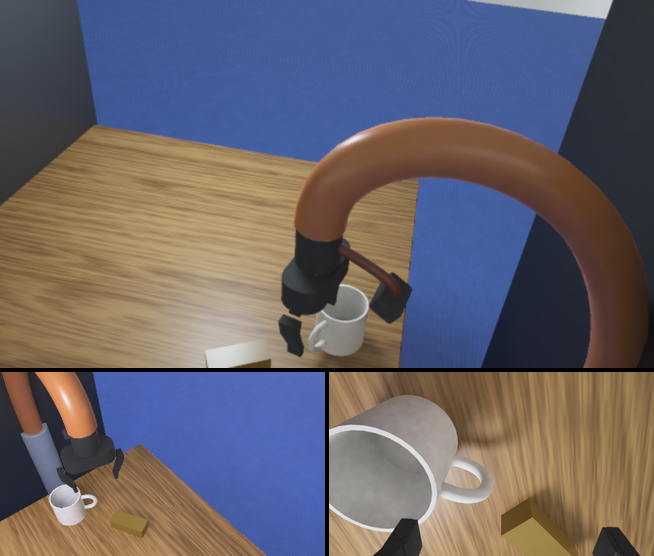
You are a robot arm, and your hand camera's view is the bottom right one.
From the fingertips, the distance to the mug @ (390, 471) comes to 13.6 cm.
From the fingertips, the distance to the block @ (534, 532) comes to 10.2 cm.
